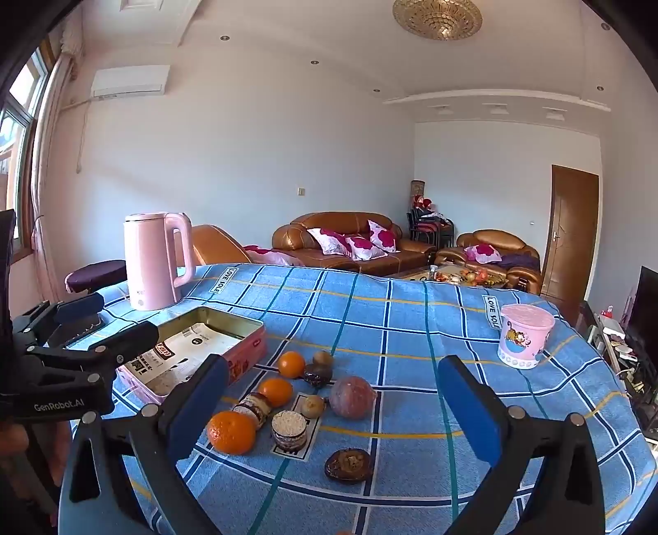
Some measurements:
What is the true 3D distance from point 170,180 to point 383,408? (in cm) 245 centimeters
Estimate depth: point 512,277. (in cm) 245 centimeters
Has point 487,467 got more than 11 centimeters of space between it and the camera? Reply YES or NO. YES
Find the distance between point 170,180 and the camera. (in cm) 183 centimeters
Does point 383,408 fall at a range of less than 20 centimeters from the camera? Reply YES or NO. NO
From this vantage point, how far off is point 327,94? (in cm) 264 centimeters
